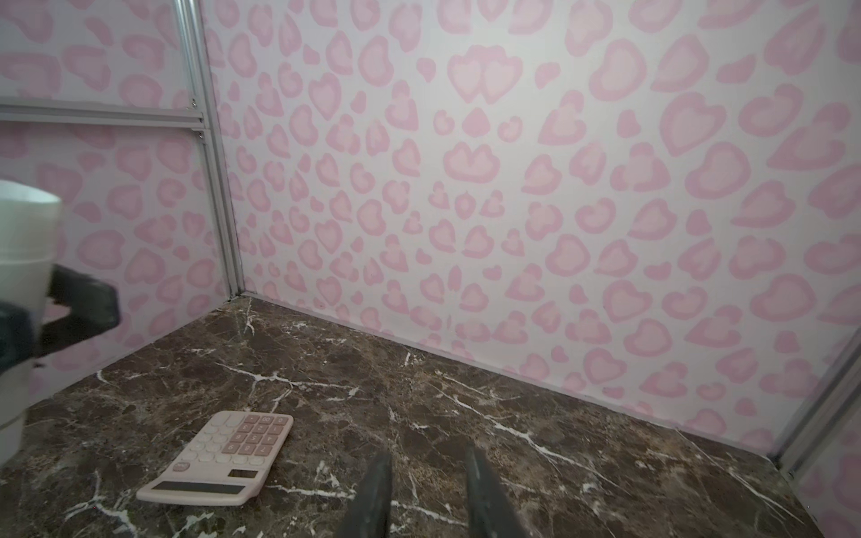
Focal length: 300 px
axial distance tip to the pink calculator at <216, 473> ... 16.7 centimeters
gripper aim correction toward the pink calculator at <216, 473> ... left by 25.7 centimeters and down by 28.9 centimeters
